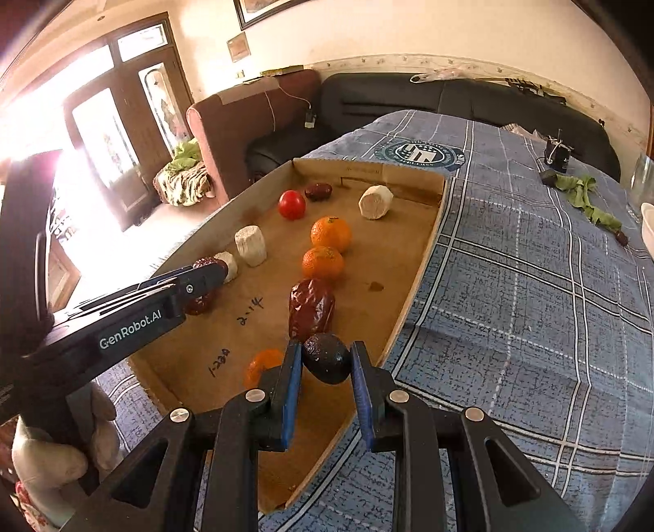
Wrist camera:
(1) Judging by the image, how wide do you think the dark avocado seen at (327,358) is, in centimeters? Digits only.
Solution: 3
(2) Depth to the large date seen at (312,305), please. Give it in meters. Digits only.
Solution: 0.16
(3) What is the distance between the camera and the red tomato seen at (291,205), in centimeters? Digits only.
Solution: 25
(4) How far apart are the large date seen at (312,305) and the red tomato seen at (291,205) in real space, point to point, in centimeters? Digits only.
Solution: 13
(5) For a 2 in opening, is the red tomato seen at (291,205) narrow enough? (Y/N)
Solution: Y
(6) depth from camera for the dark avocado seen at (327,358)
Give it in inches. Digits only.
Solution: 4
